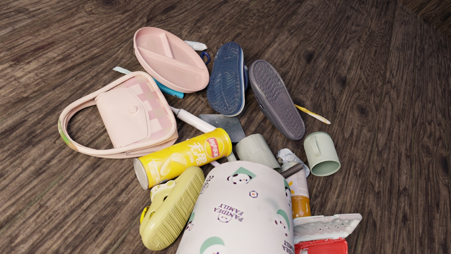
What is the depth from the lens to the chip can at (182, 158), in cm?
71.6
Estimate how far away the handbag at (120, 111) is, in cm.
71.3
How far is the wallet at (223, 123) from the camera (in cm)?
86.6
